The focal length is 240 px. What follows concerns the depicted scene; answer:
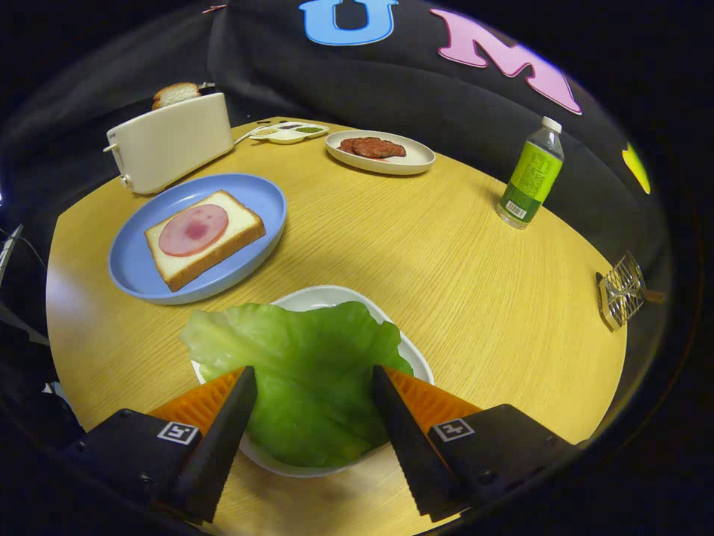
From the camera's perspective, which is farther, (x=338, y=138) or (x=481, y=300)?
(x=338, y=138)

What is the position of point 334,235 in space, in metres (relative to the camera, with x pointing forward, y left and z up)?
(0.249, 0.023, 0.038)

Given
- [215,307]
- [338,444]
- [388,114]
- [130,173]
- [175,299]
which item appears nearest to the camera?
[338,444]

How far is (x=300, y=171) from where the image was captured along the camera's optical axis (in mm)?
339

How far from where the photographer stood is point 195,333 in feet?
0.420

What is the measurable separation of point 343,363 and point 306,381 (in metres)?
0.026

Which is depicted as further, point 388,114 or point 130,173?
point 388,114

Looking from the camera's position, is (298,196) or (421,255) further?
(298,196)

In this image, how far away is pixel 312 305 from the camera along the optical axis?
18.3cm

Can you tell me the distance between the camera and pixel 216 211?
211 millimetres

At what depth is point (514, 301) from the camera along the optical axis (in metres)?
0.223

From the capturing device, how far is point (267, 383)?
0.122m

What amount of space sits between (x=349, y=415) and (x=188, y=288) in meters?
0.174

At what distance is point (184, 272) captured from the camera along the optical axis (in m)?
0.170

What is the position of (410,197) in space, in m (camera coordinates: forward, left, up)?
(0.321, -0.076, 0.111)

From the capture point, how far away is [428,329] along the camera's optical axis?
190 millimetres

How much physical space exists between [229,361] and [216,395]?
35 mm

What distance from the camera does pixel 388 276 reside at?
222 millimetres

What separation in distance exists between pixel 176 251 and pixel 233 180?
137mm

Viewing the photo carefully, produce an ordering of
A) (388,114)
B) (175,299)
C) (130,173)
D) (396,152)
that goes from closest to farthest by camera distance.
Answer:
(175,299) < (130,173) < (396,152) < (388,114)

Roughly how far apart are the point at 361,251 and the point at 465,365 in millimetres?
154

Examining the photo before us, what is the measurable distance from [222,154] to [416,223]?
369 mm

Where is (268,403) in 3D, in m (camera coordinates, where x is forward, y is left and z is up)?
(0.113, 0.048, -0.090)
